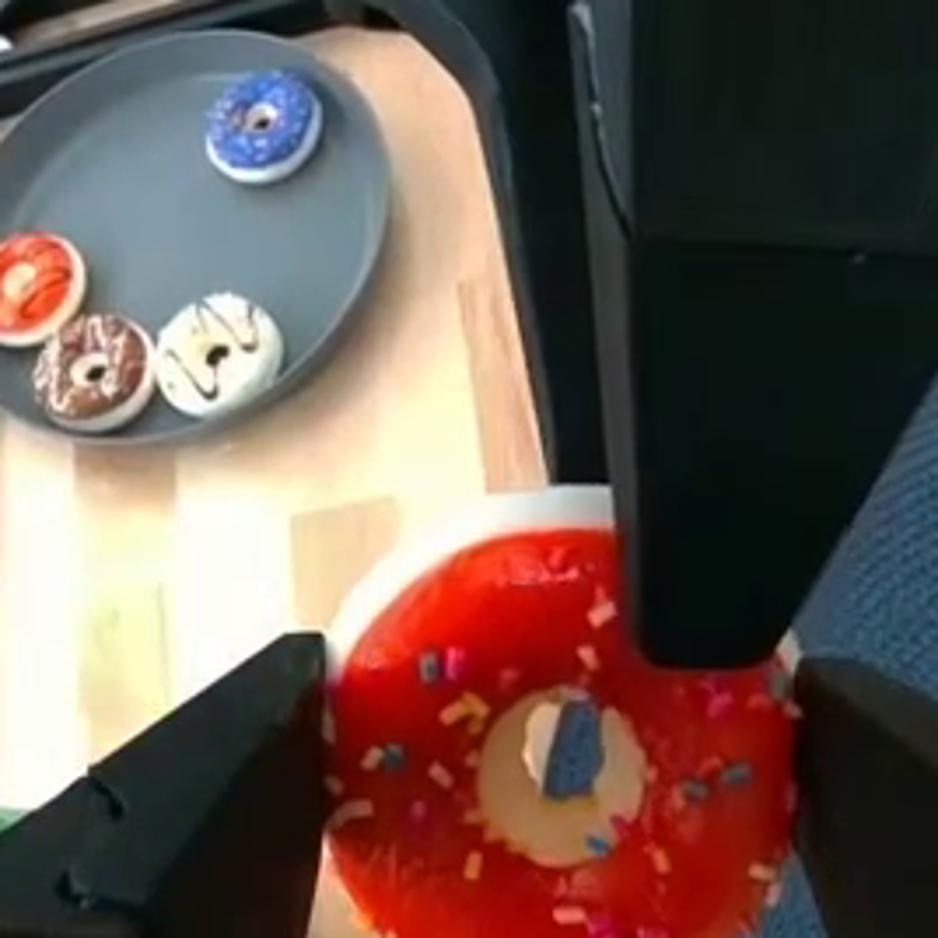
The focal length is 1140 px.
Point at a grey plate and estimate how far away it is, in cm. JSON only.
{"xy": [99, 173], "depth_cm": 49.6}
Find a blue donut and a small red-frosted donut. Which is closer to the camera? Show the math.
Blue donut: pixel (264, 117), depth ≈ 47.3 cm
Small red-frosted donut: pixel (551, 901), depth ≈ 9.9 cm
Comparison: 9.9 < 47.3
Closer to the camera: small red-frosted donut
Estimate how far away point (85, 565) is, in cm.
43.5
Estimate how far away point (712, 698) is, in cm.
9.6
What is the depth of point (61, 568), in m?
0.44
